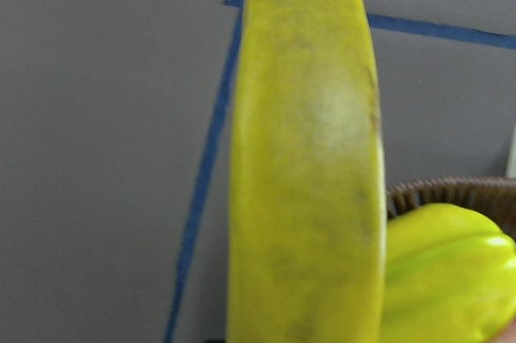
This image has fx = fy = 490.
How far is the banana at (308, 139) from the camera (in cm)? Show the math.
Actual size ≈ 3.4 cm
Edge pixels: (233, 138), (381, 141)
Size in the image = √((381 − 233)² + (141 − 138)²) = 148 px
Distance from the camera = focal length × actual size / size in the image = 490 × 3.4 / 148 = 11.3 cm
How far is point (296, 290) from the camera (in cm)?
10.4
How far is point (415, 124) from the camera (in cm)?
32.8
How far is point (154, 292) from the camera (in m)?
0.328
